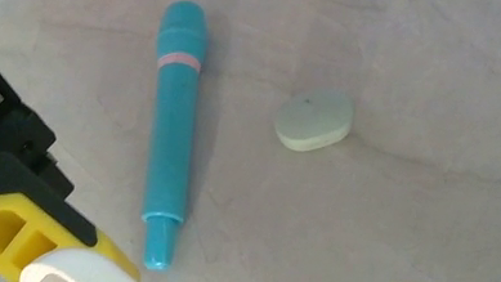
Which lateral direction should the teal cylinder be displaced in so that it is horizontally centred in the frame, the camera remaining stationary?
Right.
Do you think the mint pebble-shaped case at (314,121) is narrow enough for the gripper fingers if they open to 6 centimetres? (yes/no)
Yes.
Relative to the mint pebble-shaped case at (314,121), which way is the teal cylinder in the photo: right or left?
Left.
